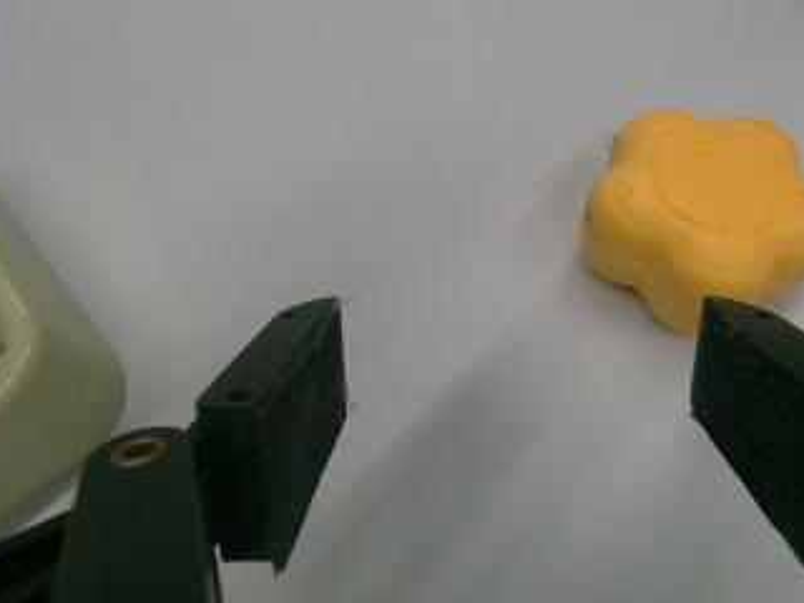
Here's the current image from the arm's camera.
Do you know how wide the yellow flower-shaped soap at (712, 212) is? Tell me briefly.
I'd say 62mm.
Depth to the yellow flower-shaped soap at (712, 212), please. Tell me briefly.
Depth: 137mm.
